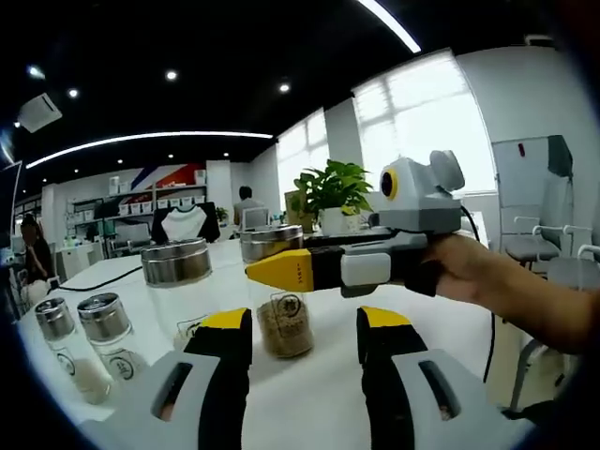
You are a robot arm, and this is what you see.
Seen from the camera, the larger steel-lidded jar at pixel (178, 281) lies at a depth of 10 cm.
From the camera's viewpoint, the farther of the spot at (214, 376) and the potted plant at pixel (333, 192) is the potted plant at pixel (333, 192).
Taking depth into account, the larger steel-lidded jar at pixel (178, 281) and the potted plant at pixel (333, 192) are 83 cm apart.
In camera coordinates, the spot at (429, 117) has a depth of 170 cm.
Between the spot at (401, 118) and the spot at (287, 175), the one closer to the camera is the spot at (401, 118).
Taking depth into account, the spot at (214, 376) and the spot at (164, 179) are 558 cm apart.
The camera is separated from the spot at (154, 173) by 393 cm.
The actual distance between the spot at (401, 118) and the spot at (287, 175) is close to 271 cm.
